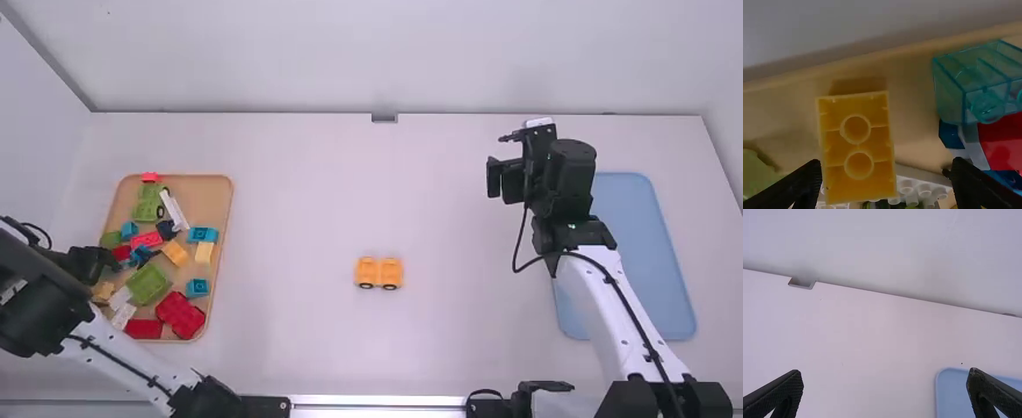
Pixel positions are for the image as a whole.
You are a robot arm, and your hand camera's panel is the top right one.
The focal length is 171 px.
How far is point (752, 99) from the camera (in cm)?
7.9
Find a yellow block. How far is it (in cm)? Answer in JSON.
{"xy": [857, 148], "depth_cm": 7.8}
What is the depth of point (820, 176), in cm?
9.3
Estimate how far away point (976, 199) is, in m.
0.07
